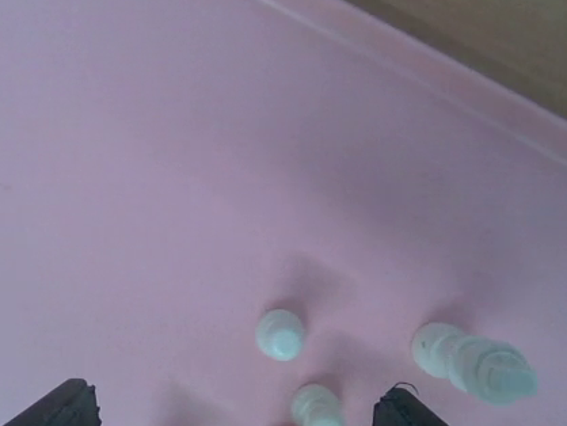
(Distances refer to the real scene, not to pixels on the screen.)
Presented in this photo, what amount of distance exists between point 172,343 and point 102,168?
2.61 inches

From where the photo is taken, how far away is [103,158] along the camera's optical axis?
0.18 m

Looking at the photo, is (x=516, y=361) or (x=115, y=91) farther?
(x=115, y=91)

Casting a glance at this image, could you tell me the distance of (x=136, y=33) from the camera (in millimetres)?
190

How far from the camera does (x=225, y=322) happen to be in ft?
0.59

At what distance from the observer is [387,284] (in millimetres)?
187

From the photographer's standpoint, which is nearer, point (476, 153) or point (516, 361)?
point (516, 361)

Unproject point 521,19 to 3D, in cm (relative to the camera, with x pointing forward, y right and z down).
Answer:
(20.3, 8.6, -7.0)

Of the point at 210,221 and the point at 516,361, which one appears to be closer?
the point at 516,361

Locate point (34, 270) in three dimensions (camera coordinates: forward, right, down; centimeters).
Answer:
(17.8, -8.7, 2.0)

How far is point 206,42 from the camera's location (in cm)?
19.1

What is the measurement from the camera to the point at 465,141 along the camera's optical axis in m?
0.19

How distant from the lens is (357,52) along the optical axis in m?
0.19

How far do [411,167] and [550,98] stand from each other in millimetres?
57

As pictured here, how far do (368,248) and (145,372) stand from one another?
8.8cm

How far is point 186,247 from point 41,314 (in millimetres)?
56

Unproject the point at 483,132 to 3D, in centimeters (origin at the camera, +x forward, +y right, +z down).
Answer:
(19.4, 7.0, -2.8)

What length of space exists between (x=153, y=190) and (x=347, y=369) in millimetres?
91

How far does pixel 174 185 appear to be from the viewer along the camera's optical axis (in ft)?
0.61

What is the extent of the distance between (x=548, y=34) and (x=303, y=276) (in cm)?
12.6

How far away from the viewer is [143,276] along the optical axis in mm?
181
